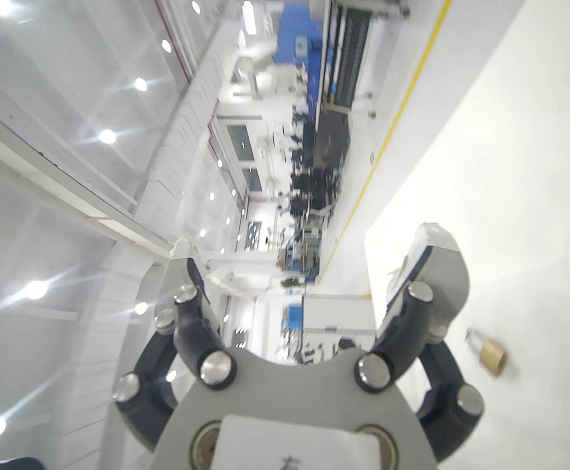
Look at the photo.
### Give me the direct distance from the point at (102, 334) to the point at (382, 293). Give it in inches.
149.3 inches.

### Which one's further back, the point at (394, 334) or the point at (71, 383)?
The point at (71, 383).

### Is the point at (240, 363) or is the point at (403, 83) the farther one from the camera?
The point at (403, 83).

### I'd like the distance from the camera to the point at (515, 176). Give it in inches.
9.9 inches.

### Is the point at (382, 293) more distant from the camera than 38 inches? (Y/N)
N.

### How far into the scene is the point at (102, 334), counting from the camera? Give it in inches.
109.5 inches.

